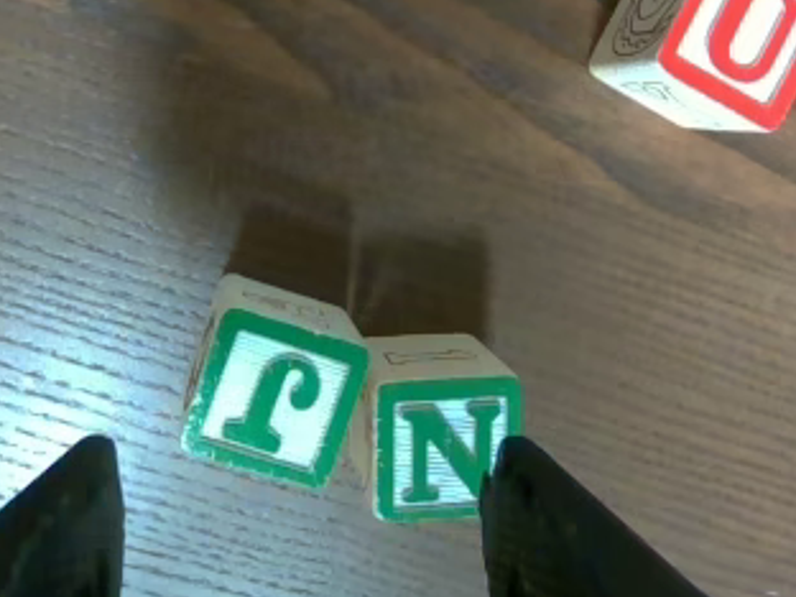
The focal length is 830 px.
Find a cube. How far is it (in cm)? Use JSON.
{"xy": [276, 381], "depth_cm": 15.7}
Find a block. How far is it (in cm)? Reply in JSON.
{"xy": [713, 39], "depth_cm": 16.0}
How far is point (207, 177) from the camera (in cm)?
18.2
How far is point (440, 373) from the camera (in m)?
0.17
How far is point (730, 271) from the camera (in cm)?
19.8
